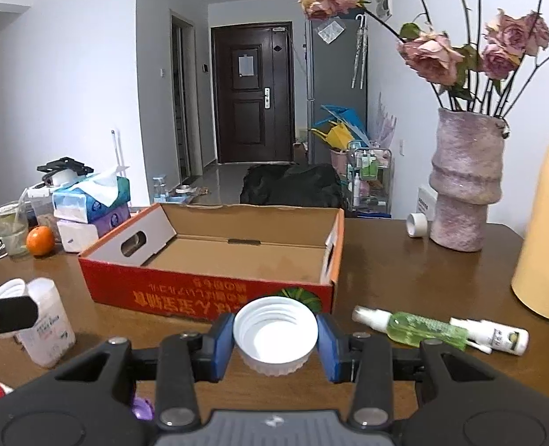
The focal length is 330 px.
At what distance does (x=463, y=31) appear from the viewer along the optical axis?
0.864 metres

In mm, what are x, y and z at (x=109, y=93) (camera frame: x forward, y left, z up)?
(2525, 1468, 1174)

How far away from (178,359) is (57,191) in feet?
1.958

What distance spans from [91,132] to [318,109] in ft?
6.958

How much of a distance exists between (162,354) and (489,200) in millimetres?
546

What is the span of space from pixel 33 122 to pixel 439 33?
3.627 metres

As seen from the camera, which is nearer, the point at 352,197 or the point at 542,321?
the point at 542,321

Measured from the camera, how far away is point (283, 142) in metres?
4.765

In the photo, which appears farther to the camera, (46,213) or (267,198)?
(267,198)

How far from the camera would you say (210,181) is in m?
3.961

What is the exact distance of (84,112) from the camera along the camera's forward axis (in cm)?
257.9

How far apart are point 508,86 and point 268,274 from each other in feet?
1.582

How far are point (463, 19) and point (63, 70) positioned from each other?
319.0 centimetres

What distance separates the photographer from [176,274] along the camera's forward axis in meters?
0.345

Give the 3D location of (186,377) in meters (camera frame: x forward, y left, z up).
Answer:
(0.071, 0.021, -0.037)

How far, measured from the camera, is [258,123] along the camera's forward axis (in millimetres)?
4700

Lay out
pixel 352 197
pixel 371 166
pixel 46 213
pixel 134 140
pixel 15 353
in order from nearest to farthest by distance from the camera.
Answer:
pixel 15 353 < pixel 46 213 < pixel 371 166 < pixel 352 197 < pixel 134 140

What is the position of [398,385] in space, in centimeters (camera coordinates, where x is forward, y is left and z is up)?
(26.7, -11.7, -15.1)

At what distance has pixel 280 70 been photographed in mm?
4397

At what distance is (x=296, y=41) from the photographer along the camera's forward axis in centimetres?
419.2

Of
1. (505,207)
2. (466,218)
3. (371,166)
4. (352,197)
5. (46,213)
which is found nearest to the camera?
(466,218)

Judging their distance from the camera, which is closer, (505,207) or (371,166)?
(505,207)

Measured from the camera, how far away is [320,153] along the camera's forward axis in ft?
9.901
